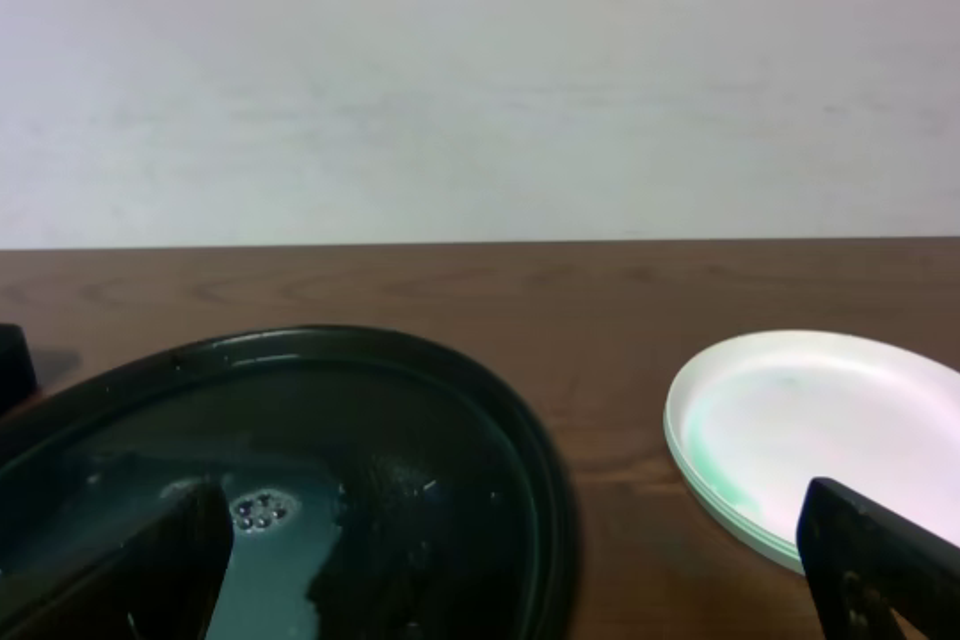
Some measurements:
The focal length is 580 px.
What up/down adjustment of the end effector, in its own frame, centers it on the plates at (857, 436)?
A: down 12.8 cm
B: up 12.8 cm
A
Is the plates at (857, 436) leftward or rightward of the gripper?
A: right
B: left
A
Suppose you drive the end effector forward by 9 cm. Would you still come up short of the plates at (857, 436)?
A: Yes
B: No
A
